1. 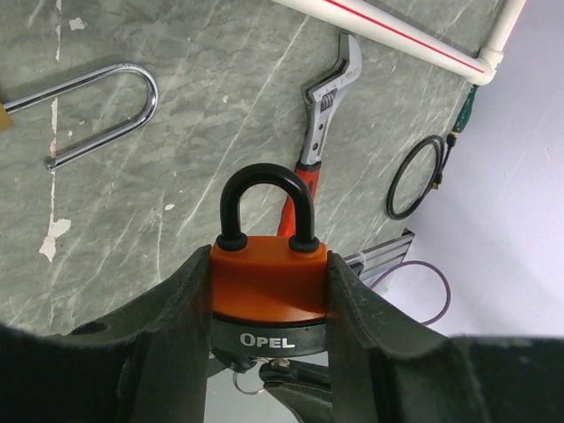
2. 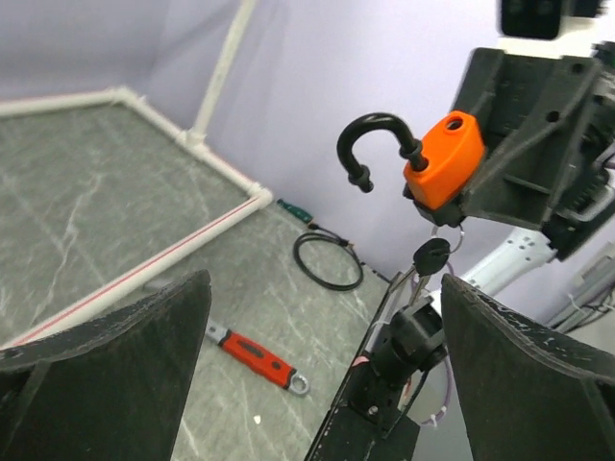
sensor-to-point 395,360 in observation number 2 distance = 0.60 m
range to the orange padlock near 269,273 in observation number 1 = 0.13 m
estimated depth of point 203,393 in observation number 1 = 0.10 m
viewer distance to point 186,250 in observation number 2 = 0.64 m
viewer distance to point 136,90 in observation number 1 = 0.24 m
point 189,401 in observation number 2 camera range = 0.49 m
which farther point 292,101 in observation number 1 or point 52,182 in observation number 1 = point 292,101 in observation number 1
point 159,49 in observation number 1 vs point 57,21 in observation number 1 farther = point 159,49 in observation number 1
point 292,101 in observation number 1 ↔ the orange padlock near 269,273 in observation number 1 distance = 0.24 m
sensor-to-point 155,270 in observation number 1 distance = 0.33 m
